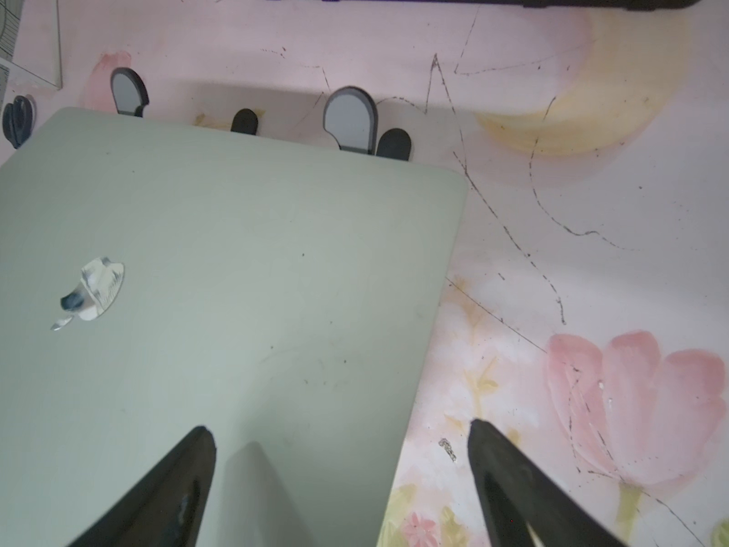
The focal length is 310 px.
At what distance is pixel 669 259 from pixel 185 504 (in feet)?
1.009

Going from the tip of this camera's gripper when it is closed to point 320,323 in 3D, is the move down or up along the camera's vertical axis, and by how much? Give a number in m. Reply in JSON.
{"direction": "up", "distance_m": 0.030}

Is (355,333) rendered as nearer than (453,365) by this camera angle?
Yes

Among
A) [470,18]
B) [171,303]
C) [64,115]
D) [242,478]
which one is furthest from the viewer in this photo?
[470,18]

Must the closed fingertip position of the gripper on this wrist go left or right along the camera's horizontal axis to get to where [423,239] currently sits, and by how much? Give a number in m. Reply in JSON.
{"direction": "right", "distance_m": 0.032}

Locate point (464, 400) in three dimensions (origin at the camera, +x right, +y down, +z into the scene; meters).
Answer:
(0.080, 0.096, 0.259)

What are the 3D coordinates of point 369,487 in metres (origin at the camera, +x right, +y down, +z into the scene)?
(0.001, 0.064, 0.100)

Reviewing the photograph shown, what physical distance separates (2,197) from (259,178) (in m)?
0.183

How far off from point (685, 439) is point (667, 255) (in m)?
0.115

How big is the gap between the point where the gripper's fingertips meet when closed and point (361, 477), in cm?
1.6

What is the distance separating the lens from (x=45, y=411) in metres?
0.121

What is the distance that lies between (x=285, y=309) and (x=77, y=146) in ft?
0.651

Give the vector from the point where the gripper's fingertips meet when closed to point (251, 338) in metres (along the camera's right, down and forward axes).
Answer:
(-0.040, -0.024, 0.028)

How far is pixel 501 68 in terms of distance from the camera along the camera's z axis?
0.858 ft

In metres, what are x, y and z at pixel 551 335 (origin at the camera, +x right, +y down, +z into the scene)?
(0.140, 0.044, 0.246)

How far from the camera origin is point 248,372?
4.67 inches

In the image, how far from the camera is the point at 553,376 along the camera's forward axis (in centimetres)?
24.5

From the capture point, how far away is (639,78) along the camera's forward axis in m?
0.239

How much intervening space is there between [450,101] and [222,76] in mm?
253

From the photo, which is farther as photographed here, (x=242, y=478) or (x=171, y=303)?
(x=171, y=303)

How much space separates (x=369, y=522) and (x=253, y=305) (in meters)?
0.084

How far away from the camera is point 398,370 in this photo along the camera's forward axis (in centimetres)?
11.3

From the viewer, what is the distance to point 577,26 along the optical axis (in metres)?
0.250

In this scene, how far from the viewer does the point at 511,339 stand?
0.253 m

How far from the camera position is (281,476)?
104mm

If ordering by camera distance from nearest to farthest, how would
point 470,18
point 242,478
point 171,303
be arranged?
point 242,478
point 171,303
point 470,18

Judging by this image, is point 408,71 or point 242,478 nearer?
point 242,478
